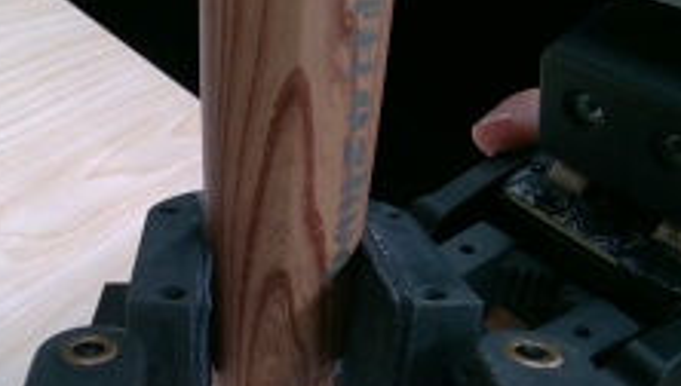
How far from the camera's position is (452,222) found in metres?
0.16

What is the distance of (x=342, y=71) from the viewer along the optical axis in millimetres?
83

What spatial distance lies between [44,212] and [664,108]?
0.868ft

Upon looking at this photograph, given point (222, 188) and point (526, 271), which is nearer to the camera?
point (222, 188)

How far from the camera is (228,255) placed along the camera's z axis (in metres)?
0.09

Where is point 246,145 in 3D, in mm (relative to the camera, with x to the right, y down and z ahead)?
(-12, -6, 85)

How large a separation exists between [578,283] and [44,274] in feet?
0.72

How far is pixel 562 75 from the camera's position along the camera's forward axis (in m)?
0.14

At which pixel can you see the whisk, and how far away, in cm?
[296,163], 8.6 cm

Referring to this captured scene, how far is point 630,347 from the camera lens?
13.2 centimetres

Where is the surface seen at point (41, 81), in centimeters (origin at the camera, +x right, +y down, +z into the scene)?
(-17.7, -6.7, 38.1)

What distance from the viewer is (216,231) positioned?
94 mm

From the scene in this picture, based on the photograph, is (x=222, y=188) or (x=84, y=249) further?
(x=84, y=249)

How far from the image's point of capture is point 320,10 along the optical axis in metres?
0.08

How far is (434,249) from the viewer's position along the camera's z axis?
9.6 cm

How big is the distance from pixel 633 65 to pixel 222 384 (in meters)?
0.09

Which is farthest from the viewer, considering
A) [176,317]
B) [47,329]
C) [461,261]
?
[47,329]
